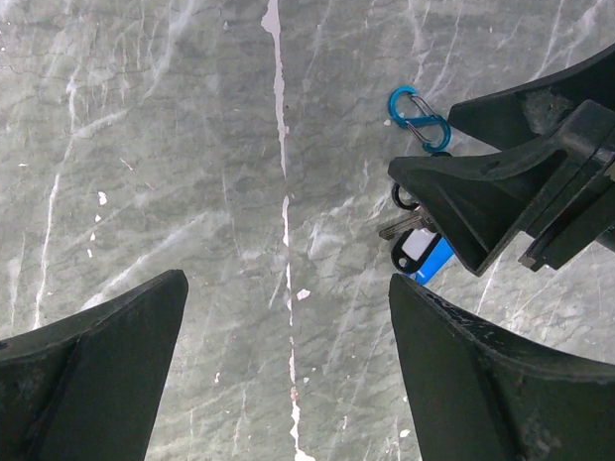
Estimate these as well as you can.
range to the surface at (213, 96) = 8.5 inches
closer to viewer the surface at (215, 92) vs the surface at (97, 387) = the surface at (97, 387)
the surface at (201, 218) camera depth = 8.8 inches
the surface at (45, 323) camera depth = 8.1 inches
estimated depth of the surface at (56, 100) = 7.6 inches
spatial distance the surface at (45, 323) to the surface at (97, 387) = 6.0 inches
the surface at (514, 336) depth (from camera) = 3.4 inches
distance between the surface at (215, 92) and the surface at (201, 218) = 2.8 inches
